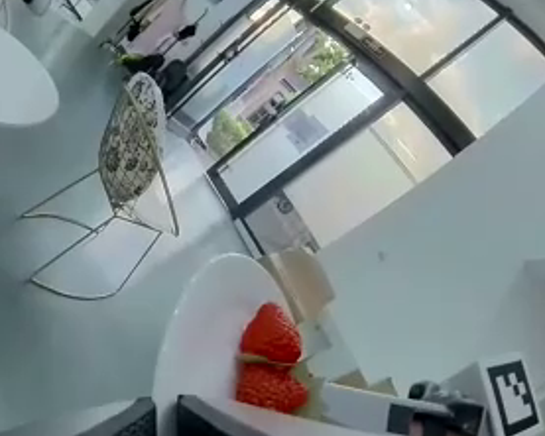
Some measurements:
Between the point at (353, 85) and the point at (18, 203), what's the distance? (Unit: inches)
147.9 inches
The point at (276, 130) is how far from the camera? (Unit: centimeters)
391.4 centimeters
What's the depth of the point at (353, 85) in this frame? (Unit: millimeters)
3698 millimeters
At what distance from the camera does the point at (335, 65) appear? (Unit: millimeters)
3797 millimeters
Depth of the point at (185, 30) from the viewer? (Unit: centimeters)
377.0 centimeters
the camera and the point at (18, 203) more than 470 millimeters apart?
Yes
